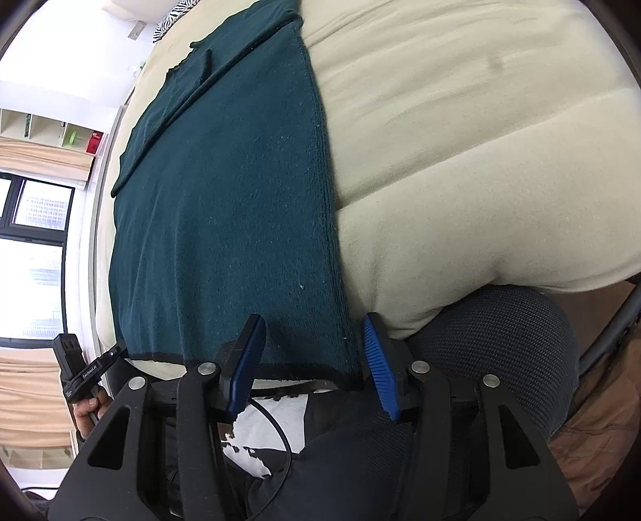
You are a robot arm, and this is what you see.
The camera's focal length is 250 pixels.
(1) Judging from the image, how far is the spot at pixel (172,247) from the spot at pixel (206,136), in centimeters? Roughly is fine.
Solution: 12 cm.
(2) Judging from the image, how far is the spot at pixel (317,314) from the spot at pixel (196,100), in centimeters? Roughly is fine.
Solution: 34 cm.
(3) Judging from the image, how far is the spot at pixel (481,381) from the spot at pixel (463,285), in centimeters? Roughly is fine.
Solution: 6 cm.
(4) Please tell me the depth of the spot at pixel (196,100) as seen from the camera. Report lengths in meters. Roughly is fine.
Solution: 0.27 m.
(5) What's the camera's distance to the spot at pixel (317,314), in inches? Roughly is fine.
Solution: 5 in.
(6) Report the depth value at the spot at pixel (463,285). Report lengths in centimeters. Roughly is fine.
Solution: 11 cm.
